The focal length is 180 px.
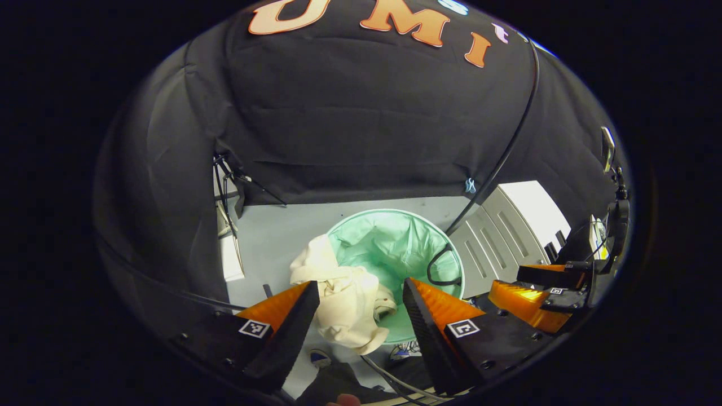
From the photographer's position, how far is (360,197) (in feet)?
3.467

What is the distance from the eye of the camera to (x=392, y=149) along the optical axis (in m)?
0.790

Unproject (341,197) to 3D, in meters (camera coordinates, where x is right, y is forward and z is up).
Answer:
(-0.111, 1.029, 0.048)

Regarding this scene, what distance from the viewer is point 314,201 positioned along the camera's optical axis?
3.304 feet

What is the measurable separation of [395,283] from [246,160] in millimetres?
897

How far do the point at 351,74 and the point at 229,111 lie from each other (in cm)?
48.9

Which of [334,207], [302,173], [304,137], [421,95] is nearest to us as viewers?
[421,95]

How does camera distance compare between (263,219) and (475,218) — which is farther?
(263,219)

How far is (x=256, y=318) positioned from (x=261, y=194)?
94.8cm

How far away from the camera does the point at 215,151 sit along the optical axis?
50.8 cm

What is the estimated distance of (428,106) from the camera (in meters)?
0.595

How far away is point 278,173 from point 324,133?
0.321 meters

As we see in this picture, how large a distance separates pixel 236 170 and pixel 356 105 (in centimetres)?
62.7

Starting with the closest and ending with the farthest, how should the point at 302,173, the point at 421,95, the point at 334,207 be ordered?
the point at 421,95 → the point at 302,173 → the point at 334,207

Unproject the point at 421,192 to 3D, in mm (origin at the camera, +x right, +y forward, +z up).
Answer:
(378, 1076, 92)

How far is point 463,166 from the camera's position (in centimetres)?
91.6

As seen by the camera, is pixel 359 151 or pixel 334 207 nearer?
pixel 359 151

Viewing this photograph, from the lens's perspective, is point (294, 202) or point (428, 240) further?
point (294, 202)

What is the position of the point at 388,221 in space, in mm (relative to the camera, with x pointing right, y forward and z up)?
(94, 597, -64)

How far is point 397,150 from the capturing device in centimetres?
79.8

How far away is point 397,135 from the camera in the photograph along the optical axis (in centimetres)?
72.4

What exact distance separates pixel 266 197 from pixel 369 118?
27.75 inches

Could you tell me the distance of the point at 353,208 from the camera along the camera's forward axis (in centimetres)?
105.6
